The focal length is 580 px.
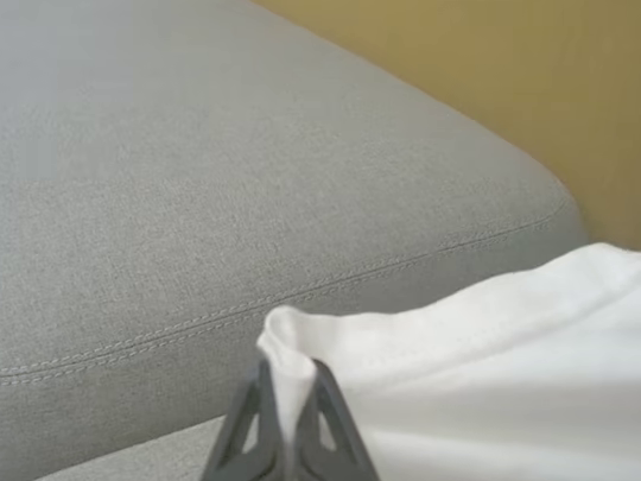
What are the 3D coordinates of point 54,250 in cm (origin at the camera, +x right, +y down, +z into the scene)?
(-18.5, 0.6, 39.6)

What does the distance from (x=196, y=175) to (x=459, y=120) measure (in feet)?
0.95

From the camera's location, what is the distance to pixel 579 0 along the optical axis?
55.5cm

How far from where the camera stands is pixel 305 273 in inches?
16.05

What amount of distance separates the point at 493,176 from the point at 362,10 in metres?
0.44

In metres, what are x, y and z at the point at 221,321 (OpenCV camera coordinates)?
(-0.065, 0.053, 0.377)

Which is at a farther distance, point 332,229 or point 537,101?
point 537,101

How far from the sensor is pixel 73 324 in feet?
1.16

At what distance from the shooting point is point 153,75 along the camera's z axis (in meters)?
0.65

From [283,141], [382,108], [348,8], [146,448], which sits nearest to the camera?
[146,448]

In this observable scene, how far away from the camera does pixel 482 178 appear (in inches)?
20.04

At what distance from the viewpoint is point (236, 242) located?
0.41 m

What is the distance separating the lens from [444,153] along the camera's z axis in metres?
0.54

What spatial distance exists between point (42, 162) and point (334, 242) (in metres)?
0.26

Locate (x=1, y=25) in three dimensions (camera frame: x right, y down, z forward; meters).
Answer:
(-0.463, -0.312, 0.862)

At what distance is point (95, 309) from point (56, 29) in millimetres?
613

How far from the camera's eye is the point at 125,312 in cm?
36.3

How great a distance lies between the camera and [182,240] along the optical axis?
40.9 centimetres

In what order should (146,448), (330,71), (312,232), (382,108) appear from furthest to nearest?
1. (330,71)
2. (382,108)
3. (312,232)
4. (146,448)

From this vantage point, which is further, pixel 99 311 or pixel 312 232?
pixel 312 232

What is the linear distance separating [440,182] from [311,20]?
601 mm

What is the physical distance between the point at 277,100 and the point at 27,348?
353 mm

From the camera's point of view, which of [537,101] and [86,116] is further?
[537,101]
